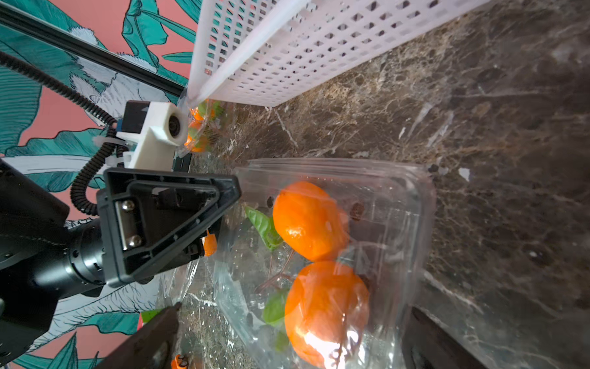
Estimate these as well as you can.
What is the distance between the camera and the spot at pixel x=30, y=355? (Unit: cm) That's 50.2 cm.
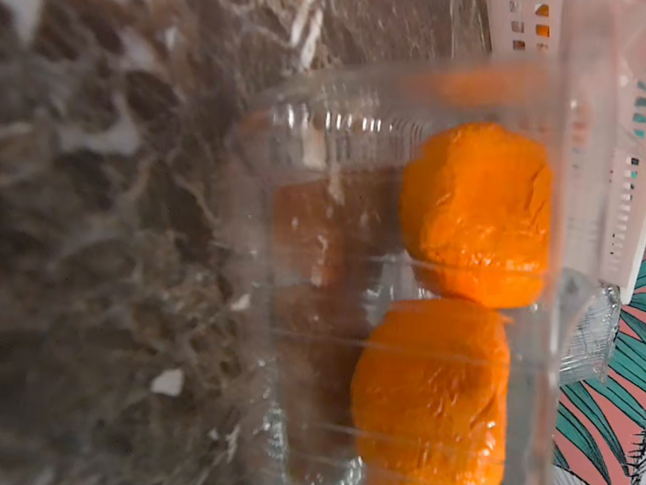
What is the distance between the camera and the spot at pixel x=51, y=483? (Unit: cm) That's 7.5 cm.
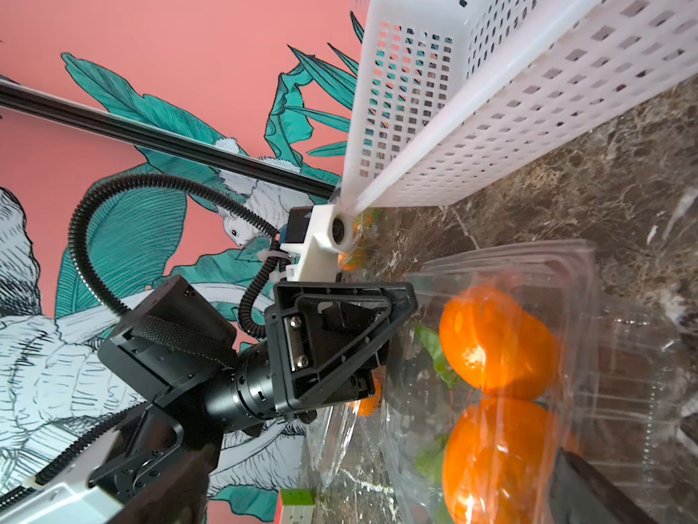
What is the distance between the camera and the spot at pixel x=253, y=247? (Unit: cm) That's 84.3 cm.
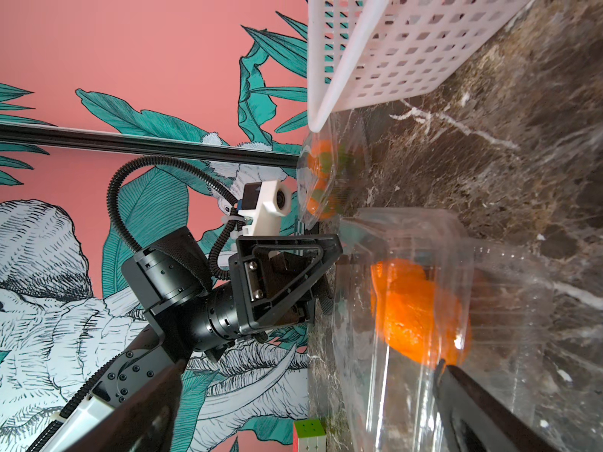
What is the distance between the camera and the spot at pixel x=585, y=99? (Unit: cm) That's 12.0 cm.
